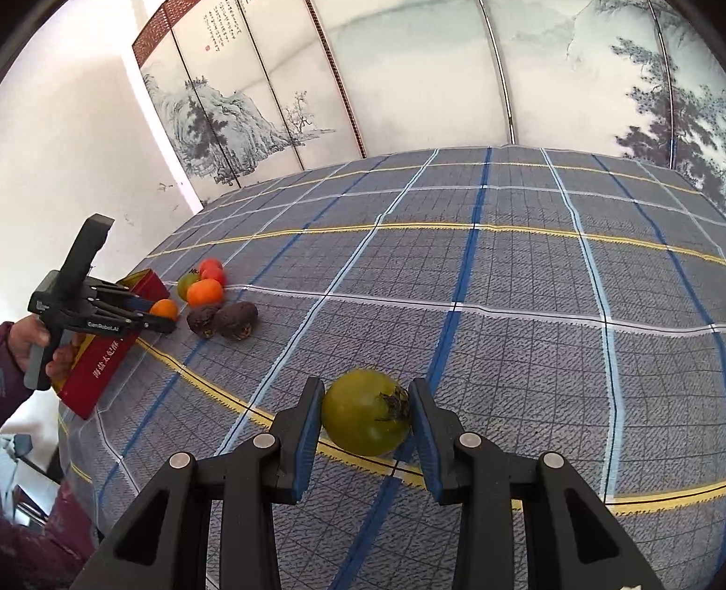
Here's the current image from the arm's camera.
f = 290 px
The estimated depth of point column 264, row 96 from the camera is 106.8 centimetres.
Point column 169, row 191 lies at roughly 162.7 centimetres from the camera.
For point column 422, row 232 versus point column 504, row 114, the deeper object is point column 504, row 114.
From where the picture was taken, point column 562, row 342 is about 13.6 centimetres away.
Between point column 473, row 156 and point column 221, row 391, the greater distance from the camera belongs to point column 473, row 156.
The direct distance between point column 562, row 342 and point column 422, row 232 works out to 17.1 centimetres.
